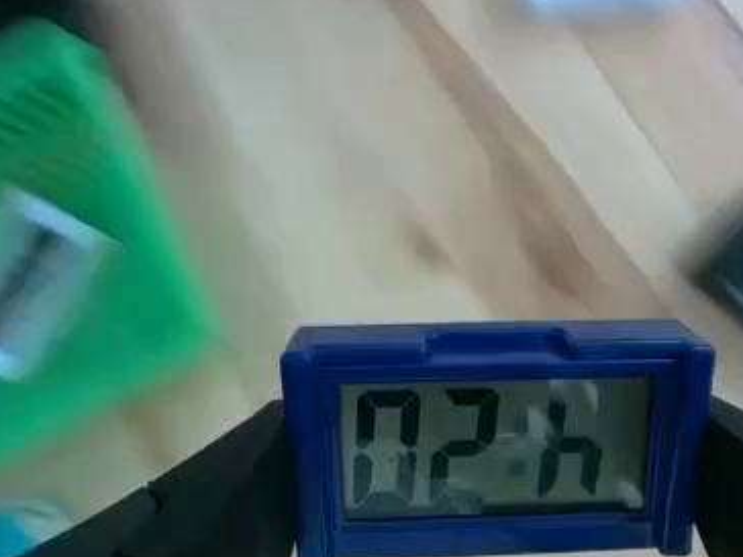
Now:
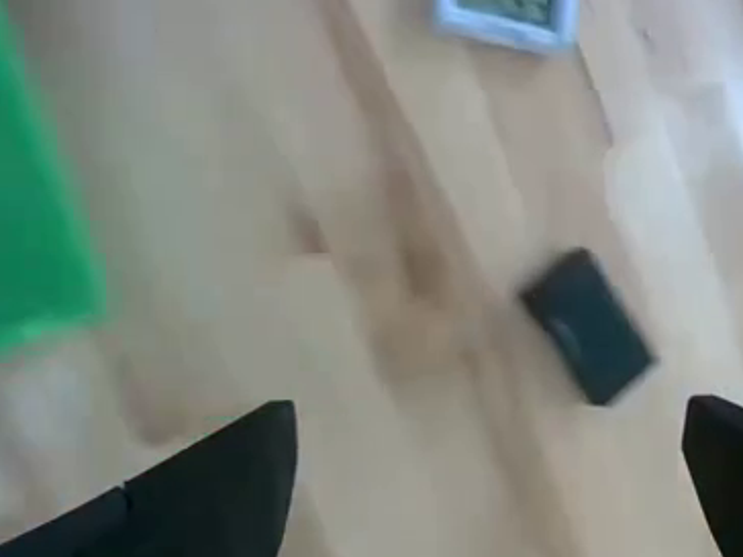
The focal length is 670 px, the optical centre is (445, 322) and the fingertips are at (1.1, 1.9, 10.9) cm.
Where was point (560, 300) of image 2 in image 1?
[735, 266]
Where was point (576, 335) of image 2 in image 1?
out of view
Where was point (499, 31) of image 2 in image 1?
out of view
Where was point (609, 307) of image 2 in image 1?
out of view
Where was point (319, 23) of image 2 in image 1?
[413, 47]
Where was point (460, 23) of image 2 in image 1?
[554, 3]
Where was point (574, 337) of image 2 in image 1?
out of view
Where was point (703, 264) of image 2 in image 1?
out of view
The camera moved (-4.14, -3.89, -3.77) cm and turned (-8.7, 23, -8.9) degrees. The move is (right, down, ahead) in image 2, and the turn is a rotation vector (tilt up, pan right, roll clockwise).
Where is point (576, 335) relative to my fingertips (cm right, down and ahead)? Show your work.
Match in image 1: out of view, so can't triangulate
Depth ≈ 27.9 cm
Right of the camera = (x − centre x) × depth ÷ focal length = (576 − 445) × 27.9 ÷ 670 = 5.5 cm
Down from the camera = (y − centre y) × depth ÷ focal length = (335 − 322) × 27.9 ÷ 670 = 0.5 cm
Offset = (right, down, depth) − fingertips = (5.5, 0.5, 27.9) − (1.1, 1.9, 10.9) = (4.4, -1.4, 17.0) cm
Between the fingers? no
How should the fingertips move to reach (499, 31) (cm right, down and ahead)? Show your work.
Match in image 1: out of view, so can't triangulate
Depth ≈ 27.7 cm
Right of the camera = (x − centre x) × depth ÷ focal length = (499 − 445) × 27.7 ÷ 670 = 2.2 cm
Down from the camera = (y − centre y) × depth ÷ focal length = (31 − 322) × 27.7 ÷ 670 = -12.0 cm
Offset = (right, down, depth) − fingertips = (2.2, -12.0, 27.7) − (1.1, 1.9, 10.9) = (1.1, -13.9, 16.8) cm
Between the fingers? no
